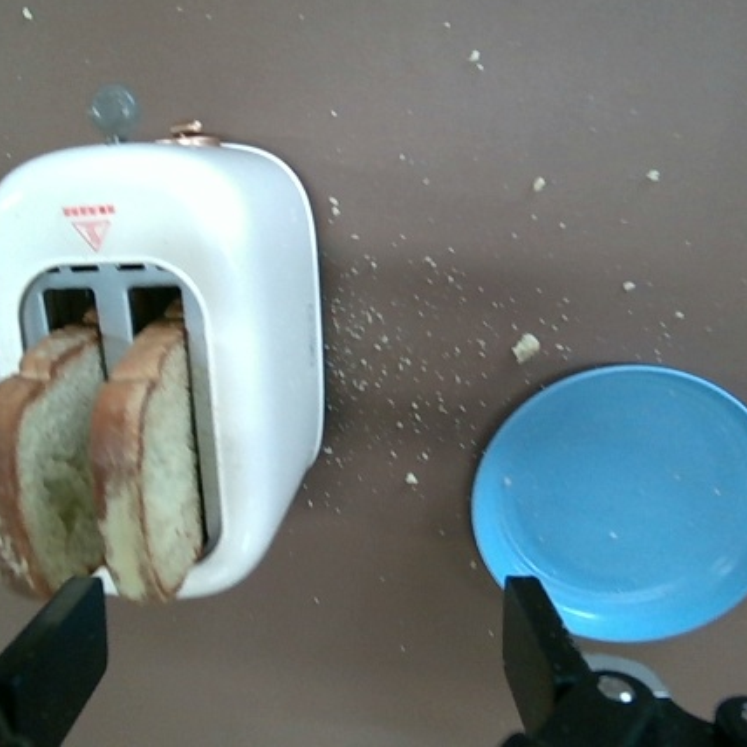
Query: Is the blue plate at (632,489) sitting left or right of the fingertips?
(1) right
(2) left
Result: 1
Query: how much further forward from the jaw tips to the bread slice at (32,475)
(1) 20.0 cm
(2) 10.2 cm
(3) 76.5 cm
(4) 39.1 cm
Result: 2
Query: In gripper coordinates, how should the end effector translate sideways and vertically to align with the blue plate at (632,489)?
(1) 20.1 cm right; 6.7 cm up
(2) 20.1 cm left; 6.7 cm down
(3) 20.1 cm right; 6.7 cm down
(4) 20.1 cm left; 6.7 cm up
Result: 3
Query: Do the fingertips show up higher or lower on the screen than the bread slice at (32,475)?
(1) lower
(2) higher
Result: 1
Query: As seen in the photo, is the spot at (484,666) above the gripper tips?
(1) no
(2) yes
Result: 1
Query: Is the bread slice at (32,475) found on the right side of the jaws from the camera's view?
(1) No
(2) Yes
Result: 1
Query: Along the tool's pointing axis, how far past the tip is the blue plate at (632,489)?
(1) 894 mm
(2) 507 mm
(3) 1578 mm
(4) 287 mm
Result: 4
